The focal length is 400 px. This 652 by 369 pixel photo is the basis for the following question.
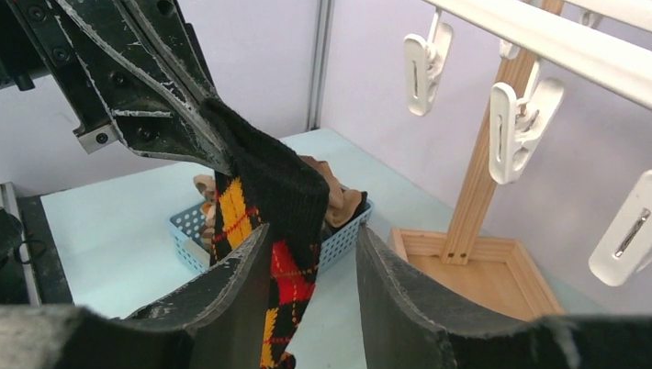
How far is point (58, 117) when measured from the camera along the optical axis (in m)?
0.752

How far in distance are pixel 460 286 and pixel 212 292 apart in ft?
2.181

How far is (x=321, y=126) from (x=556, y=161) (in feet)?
2.103

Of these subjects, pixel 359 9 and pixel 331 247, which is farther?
pixel 359 9

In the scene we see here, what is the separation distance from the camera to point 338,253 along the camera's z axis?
676mm

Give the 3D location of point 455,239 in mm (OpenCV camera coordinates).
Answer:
(219, 93, 677)

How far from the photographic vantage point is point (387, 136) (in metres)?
0.959

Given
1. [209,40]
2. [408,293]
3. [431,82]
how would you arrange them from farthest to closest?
[209,40] → [431,82] → [408,293]

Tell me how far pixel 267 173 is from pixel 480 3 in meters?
0.130

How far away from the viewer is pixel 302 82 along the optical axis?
1079 mm

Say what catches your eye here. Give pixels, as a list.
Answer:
- blue basket (185, 231)

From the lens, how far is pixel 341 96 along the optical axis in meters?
1.055

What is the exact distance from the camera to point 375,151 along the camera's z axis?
3.310 feet

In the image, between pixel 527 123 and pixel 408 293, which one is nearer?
pixel 408 293

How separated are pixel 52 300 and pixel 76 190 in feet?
0.921

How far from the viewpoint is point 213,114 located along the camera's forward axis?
16.3 cm

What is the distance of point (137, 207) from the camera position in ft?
2.434

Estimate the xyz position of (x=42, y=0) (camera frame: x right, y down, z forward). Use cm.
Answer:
(-12.4, -8.0, 16.9)
